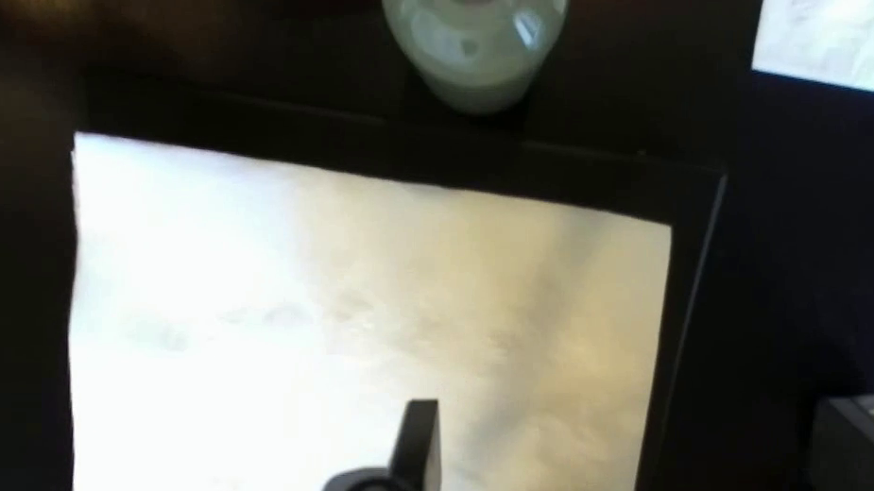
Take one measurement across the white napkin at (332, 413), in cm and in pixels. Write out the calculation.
Actual size ~ 16.4 cm
Endpoints: (73, 406), (644, 423)
Apparent size = sqrt((644 - 73)**2 + (423 - 406)**2) = 571 px
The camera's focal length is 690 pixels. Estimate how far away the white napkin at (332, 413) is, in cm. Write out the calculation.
Distance = focal length * actual size / apparent size = 690 * 16.4 / 571 = 19.8 cm
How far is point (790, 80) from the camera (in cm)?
27.2
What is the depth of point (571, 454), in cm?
20.6
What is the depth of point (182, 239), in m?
0.190
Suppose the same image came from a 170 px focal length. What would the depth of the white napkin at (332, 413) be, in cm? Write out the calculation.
Distance = focal length * actual size / apparent size = 170 * 16.4 / 571 = 4.9 cm
